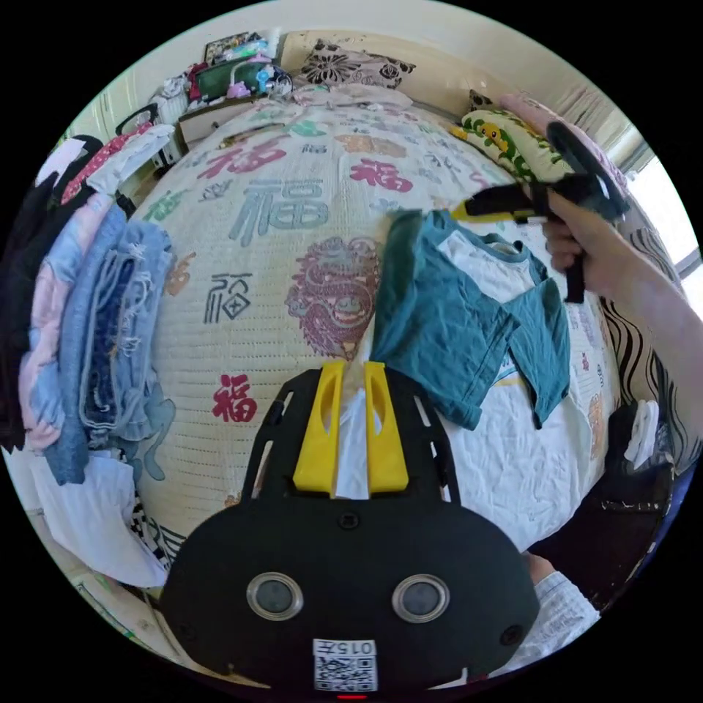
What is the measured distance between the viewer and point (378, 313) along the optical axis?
17.9 cm

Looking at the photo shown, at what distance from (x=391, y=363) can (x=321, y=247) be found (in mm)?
137

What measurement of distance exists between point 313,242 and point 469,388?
218 millimetres

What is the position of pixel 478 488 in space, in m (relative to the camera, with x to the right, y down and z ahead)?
(0.128, 0.133, 0.164)

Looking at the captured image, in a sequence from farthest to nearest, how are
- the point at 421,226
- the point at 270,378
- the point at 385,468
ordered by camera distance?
the point at 421,226 → the point at 270,378 → the point at 385,468

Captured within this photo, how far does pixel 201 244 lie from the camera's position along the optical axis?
0.565 feet

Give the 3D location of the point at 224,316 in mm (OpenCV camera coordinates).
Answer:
(-117, -38, 160)

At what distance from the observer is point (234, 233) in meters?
0.181

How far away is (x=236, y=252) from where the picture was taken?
17.7cm

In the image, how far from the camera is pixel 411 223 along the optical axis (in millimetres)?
204

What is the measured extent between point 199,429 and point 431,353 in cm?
21.6

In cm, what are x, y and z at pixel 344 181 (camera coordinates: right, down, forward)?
(-1.4, -25.3, 22.7)

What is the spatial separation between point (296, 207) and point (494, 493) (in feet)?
1.319

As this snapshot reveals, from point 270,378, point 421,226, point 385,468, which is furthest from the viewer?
point 421,226

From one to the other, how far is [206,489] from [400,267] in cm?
27.2

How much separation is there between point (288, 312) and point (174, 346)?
117mm

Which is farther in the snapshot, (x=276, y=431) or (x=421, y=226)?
(x=421, y=226)

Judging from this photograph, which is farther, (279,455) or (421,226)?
(421,226)

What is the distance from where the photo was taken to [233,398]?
14.8cm

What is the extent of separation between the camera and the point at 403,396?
0.093 m

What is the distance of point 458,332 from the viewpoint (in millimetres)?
189

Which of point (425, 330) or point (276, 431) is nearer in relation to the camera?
point (276, 431)

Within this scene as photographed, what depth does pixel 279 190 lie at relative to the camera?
0.206 m
